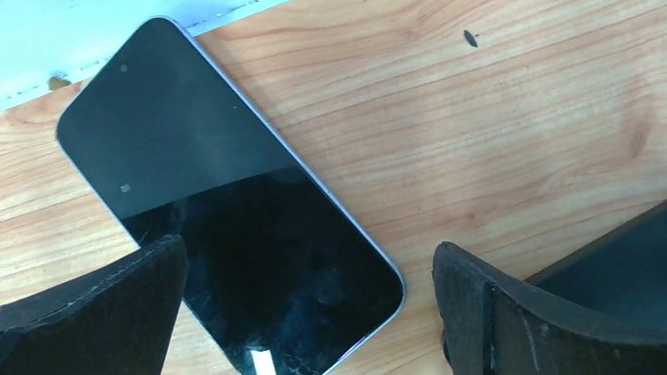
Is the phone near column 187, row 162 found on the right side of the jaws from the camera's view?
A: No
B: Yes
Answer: A
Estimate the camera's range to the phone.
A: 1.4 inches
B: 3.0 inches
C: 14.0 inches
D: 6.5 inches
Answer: D
